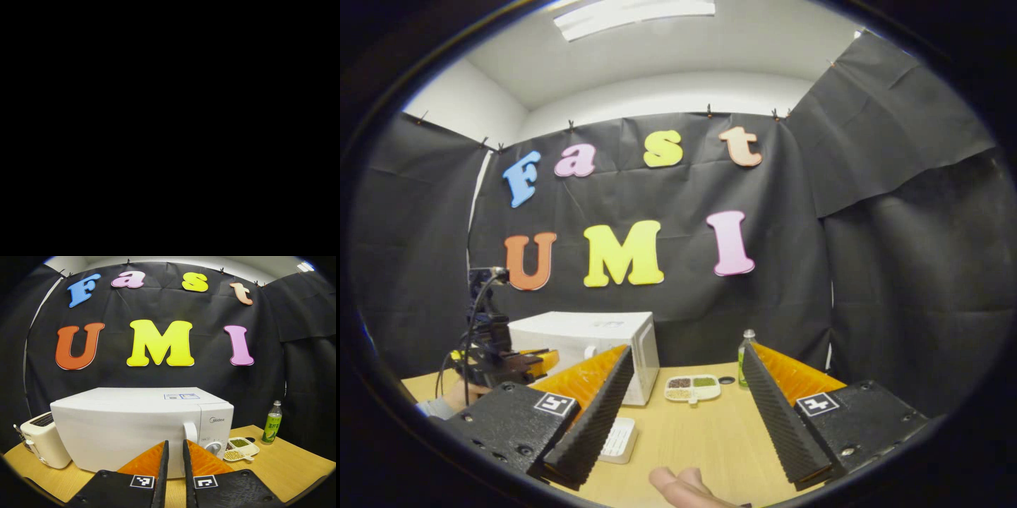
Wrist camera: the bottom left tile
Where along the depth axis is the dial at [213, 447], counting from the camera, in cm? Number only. 23.1
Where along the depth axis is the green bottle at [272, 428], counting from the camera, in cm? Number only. 34.4
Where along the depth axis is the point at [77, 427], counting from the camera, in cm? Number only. 21.3
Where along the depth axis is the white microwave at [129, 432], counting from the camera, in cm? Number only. 21.8
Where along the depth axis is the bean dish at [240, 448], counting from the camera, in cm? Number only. 35.8
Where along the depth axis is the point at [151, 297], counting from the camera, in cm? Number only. 62.9
